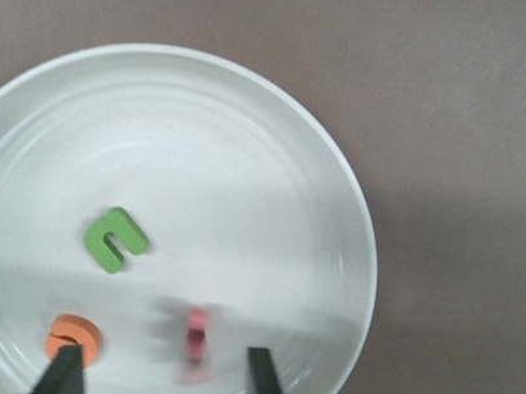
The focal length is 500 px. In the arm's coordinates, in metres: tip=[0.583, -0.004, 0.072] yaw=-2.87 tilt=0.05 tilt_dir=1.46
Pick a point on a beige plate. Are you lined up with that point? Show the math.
Beige plate: at (172, 129)
Where the gripper would land: (178, 296)
Offset right in the picture ≈ -0.001 m
Offset up in the picture ≈ 0.078 m
Picture right, in the arm's axes = (cos(yaw), sin(yaw)) = (cos(-2.87), sin(-2.87)) = (-0.963, -0.268)
Picture up, in the arm's axes = (-sin(yaw), cos(yaw)) = (0.268, -0.963)
Move = offset right × picture right + offset up × picture up = -0.001 × (-0.963, -0.268) + 0.078 × (0.268, -0.963) = (0.022, -0.075) m
New position = tip + move = (0.583, -0.004) + (0.022, -0.075) = (0.605, -0.079) m
Distance to move = √(0.022² + (-0.075)²) = 0.078 m
Lined up (within 0.02 m)? 0.078 ≥ 0.02, so no
